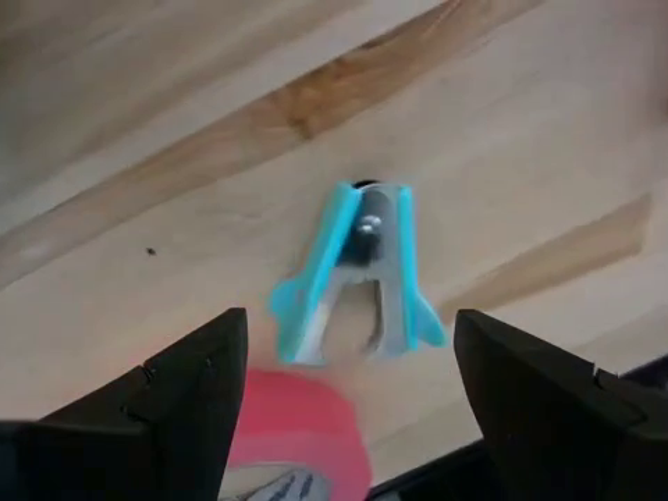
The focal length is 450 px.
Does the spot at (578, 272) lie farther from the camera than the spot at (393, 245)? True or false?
True.
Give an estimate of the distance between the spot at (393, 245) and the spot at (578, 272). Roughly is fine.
The estimated distance from the spot at (578, 272) to the spot at (393, 245) is 106 mm.
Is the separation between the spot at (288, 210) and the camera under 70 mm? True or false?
False.
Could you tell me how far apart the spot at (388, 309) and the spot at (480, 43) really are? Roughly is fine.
The segment joining the spot at (388, 309) and the spot at (480, 43) has a length of 84 mm.
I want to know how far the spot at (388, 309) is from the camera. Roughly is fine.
The spot at (388, 309) is at a depth of 155 mm.
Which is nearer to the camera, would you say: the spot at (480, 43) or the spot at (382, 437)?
Weighing the spot at (480, 43) against the spot at (382, 437) for camera distance, the nearer is the spot at (480, 43).
